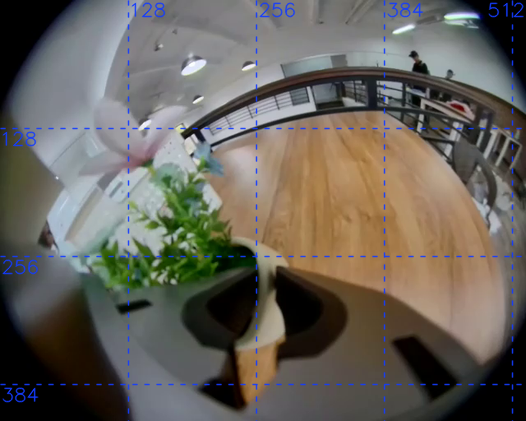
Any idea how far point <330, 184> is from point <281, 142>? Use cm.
29.6
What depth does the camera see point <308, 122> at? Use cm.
49.5
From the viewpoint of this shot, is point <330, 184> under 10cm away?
No
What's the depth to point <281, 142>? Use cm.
43.2
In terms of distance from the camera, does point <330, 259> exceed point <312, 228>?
No
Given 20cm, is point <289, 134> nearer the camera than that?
No
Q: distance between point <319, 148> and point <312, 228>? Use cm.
25.6
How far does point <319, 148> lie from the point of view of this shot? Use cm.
31.6
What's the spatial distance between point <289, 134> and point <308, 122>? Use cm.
13.9
